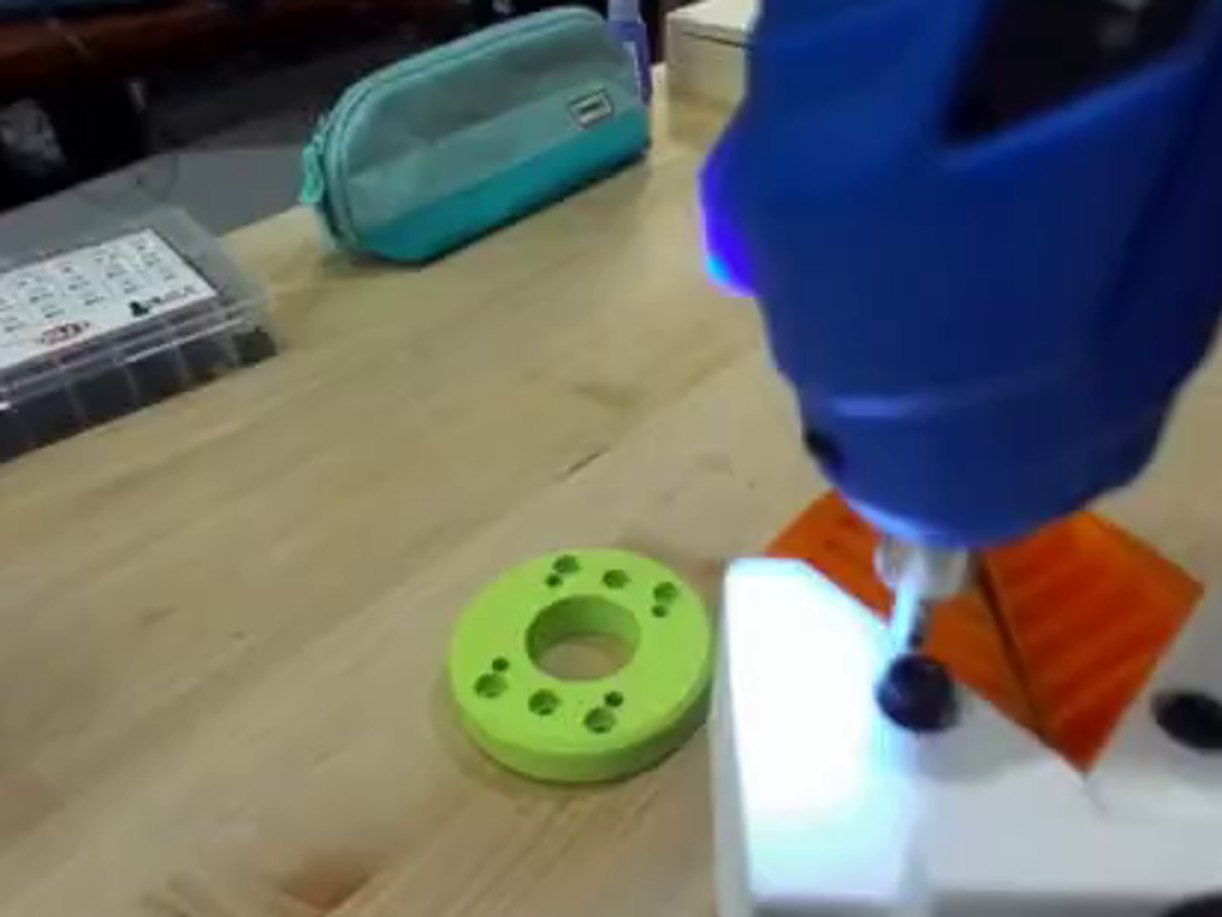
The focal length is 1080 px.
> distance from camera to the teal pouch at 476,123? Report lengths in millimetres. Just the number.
626
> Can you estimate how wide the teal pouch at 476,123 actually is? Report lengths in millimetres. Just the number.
104
